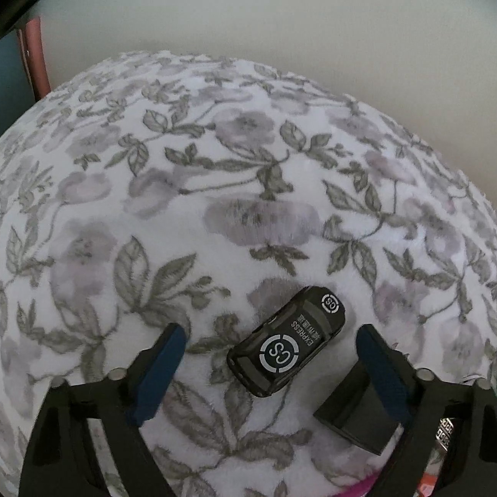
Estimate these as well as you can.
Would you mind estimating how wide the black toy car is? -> 29 millimetres
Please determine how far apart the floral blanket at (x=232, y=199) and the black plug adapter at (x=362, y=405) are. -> 145 millimetres
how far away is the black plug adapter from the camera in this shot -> 95 millimetres
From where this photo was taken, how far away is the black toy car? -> 105 millimetres
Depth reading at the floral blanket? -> 151 millimetres
